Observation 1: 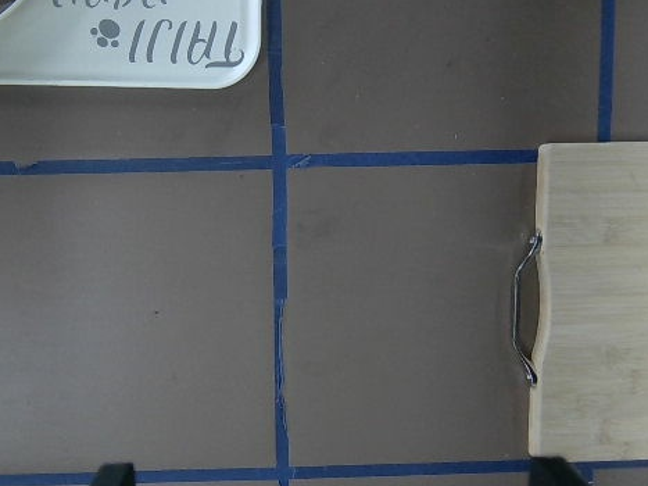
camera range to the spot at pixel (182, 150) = 46.1 centimetres
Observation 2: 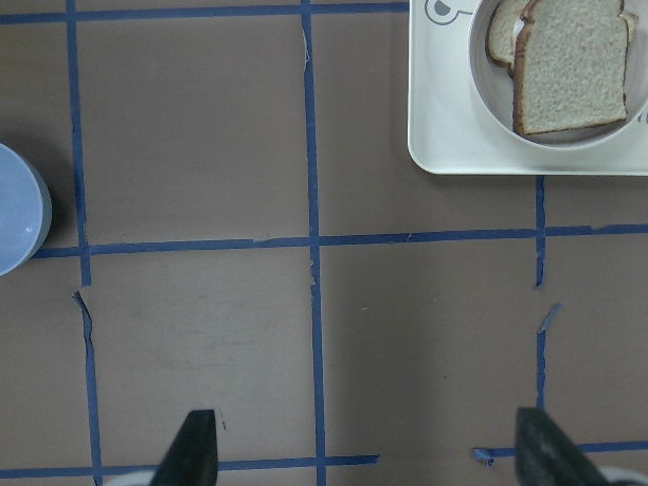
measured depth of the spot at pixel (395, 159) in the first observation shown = 47.5 centimetres
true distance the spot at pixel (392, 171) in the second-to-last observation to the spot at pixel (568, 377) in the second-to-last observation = 20.0 centimetres
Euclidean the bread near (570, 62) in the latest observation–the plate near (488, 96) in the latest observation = 8.1 centimetres
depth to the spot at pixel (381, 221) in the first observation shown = 48.0 centimetres
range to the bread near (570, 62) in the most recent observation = 47.8 centimetres
